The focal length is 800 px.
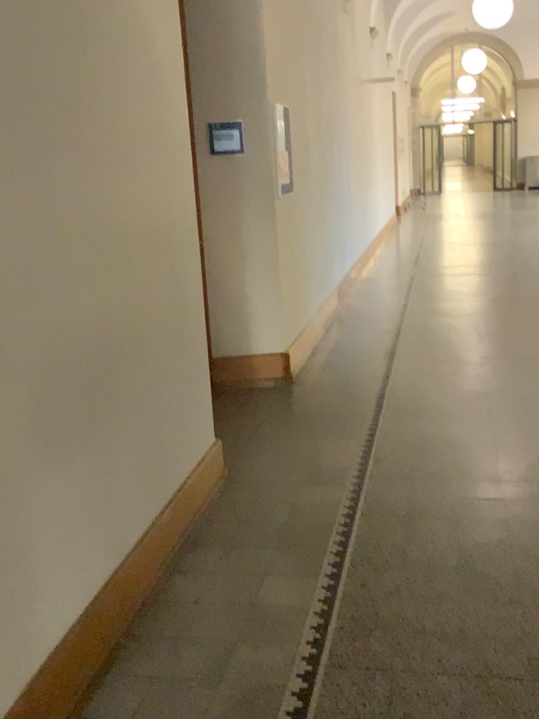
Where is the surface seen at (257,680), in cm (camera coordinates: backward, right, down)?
(-241, -3, 94)

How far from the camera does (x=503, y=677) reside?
7.68ft

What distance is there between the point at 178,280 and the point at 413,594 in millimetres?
1500

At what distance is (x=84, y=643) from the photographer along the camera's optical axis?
95.0 inches

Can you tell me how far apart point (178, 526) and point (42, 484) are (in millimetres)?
1090

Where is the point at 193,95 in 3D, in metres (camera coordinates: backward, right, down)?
(-4.90, -0.47, -1.63)

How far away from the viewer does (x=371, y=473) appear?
12.5 feet

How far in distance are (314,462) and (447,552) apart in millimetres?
1090

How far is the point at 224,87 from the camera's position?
491 centimetres

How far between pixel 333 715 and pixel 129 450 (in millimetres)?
1105

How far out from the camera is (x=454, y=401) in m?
4.72

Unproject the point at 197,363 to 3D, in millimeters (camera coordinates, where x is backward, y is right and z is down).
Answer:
(-3684, -326, 17)

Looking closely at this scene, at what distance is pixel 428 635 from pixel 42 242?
167 cm

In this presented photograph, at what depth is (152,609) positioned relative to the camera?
282cm

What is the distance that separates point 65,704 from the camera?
2297mm

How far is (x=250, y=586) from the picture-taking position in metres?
2.92

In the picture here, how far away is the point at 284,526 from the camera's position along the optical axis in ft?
11.0
